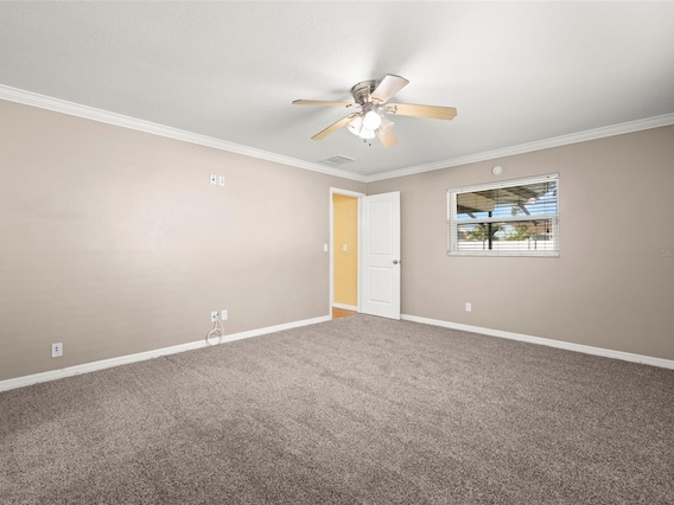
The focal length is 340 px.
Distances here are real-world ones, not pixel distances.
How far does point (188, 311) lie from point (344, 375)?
1.94 m

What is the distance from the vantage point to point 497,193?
454cm

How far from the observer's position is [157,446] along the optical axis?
1.90 metres

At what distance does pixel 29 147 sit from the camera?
8.94 feet

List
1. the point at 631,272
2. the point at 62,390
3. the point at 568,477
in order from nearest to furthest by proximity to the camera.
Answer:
the point at 568,477 → the point at 62,390 → the point at 631,272

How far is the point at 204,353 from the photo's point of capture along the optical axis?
3585mm

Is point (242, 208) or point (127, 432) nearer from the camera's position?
point (127, 432)

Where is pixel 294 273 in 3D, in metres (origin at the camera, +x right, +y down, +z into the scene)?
(-0.63, 0.30, 4.88)

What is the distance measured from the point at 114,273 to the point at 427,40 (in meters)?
3.30

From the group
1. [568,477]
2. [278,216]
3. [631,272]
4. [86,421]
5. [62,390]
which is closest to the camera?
[568,477]

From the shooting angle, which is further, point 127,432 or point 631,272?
point 631,272

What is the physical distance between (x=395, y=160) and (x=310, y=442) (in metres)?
3.96

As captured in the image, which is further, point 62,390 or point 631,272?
point 631,272

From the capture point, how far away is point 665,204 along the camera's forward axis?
11.2 ft

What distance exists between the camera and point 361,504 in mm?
1514

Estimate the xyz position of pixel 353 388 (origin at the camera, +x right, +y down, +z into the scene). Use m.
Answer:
(0.12, 1.11, 2.75)

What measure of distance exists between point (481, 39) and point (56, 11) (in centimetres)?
245

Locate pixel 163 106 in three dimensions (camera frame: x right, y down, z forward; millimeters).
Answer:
(-1587, -1334, 2996)

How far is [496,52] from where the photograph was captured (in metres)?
2.25

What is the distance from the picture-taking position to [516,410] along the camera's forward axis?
95.4 inches

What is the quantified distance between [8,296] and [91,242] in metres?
0.73

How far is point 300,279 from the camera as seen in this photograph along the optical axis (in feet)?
16.3

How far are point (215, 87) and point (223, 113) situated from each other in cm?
52
